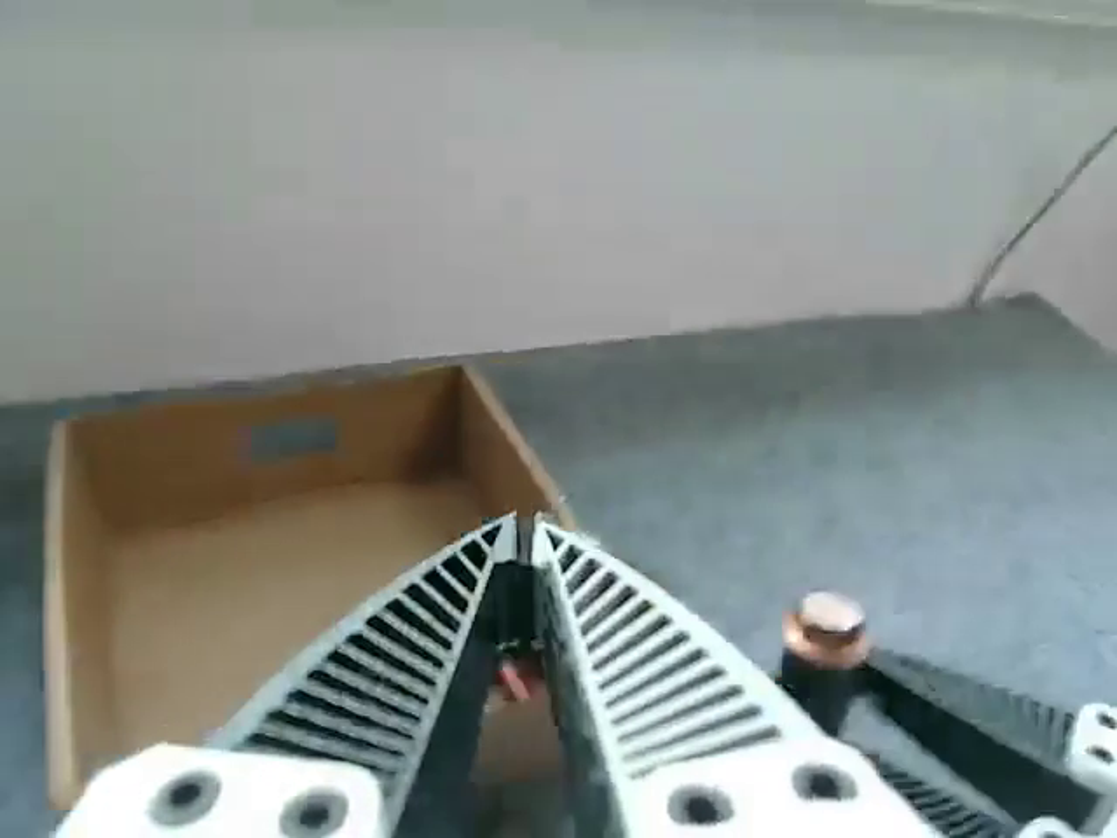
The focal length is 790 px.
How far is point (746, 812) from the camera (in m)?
0.070
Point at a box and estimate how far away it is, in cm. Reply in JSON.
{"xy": [262, 576], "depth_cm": 35.8}
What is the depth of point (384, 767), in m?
0.081
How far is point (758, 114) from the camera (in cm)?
48.4
